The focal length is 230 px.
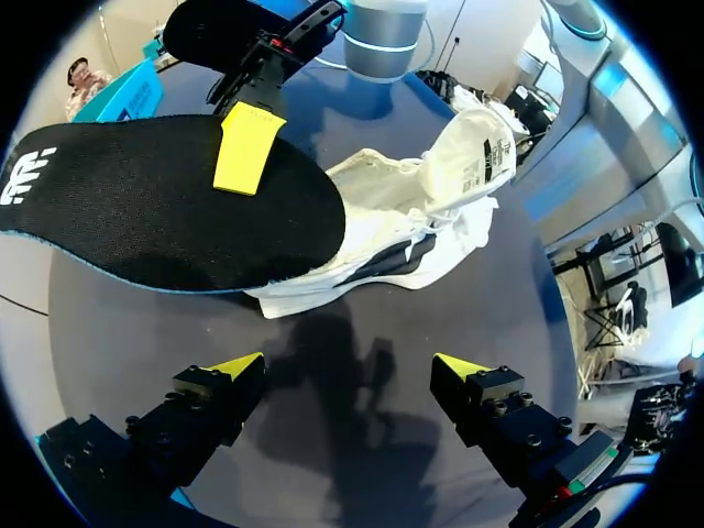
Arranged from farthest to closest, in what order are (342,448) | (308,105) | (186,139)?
(308,105), (342,448), (186,139)

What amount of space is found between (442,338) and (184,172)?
10.27 inches

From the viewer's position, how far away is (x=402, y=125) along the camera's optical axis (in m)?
0.330

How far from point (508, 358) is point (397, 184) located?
9.95 inches

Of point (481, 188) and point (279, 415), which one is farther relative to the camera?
point (279, 415)

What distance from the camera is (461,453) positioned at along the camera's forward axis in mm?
190

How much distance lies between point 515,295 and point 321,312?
0.257m

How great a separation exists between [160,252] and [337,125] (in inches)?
13.09

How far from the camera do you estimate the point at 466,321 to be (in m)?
0.241

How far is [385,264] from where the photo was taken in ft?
0.595

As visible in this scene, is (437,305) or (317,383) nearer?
(317,383)

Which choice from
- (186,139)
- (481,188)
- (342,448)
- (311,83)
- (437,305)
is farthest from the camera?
(311,83)

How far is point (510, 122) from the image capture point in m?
1.397

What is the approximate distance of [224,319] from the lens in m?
0.212

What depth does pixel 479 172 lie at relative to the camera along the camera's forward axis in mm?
131

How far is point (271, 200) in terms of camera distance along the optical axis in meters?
0.106

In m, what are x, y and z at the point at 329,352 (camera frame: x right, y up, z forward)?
(-0.020, -0.081, 0.217)

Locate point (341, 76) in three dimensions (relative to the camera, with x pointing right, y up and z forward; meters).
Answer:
(-0.018, 0.414, 0.372)

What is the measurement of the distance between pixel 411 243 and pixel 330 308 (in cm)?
10.3

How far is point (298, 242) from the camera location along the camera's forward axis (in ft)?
0.376

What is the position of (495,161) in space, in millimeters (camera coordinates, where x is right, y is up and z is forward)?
(89, 66, 110)

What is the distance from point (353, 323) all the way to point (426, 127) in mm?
349

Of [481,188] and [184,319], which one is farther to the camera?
[184,319]
